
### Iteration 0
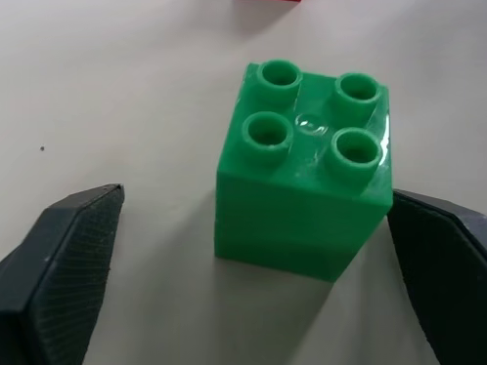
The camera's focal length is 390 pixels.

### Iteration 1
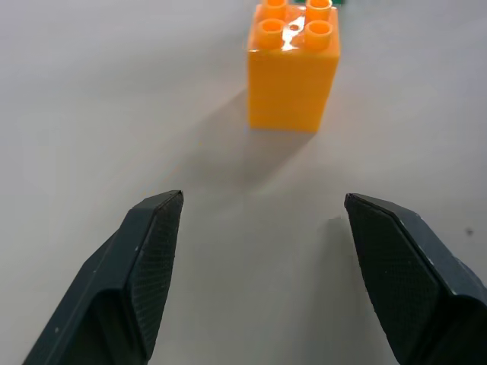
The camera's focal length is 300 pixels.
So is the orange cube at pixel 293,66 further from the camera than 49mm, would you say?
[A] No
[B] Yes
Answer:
[B]
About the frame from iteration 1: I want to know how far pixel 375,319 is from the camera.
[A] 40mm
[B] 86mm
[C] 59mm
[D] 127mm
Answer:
[B]
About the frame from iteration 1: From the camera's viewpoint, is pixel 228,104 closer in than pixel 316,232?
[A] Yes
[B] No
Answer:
[B]
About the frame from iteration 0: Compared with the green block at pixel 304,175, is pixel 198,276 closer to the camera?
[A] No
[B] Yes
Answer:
[A]
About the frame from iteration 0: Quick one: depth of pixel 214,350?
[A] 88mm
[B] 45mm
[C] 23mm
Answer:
[A]
